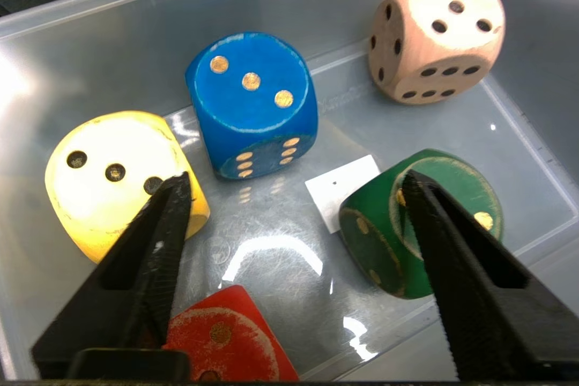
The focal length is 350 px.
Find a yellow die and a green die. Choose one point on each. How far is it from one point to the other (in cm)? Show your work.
Yellow die: at (114, 158), depth: about 13.9 cm
Green die: at (377, 229), depth: about 13.9 cm
Offset across the image: about 10.8 cm
Depth offset = 13.9 - 13.9 = 0.0 cm
Straight-line distance = sqrt(offset across the image^2 + depth offset^2) = sqrt(10.8^2 + 0.0^2) = 10.8 cm
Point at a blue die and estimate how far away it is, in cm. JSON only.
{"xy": [248, 79], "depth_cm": 14.5}
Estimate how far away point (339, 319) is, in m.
0.177
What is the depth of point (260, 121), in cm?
14.0
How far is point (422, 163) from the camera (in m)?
0.129
